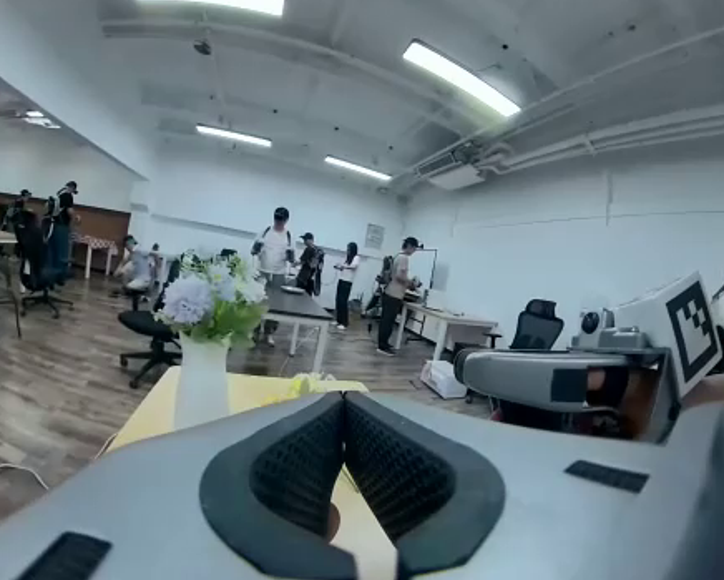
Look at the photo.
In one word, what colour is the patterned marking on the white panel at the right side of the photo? Black
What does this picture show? A gripper is in front of a yellow table with flowers in a white vase, in a large room where several people are standing near desks and office chairs.
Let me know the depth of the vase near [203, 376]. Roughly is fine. The camera is 0.4m from the vase near [203, 376].
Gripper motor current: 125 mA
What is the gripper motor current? 125 mA
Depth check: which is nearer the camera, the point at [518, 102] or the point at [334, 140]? The point at [518, 102].
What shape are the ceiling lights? Long, thin rectangles
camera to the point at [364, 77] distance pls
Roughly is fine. 2.8m from the camera.
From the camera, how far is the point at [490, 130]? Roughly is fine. 3.3m or so.
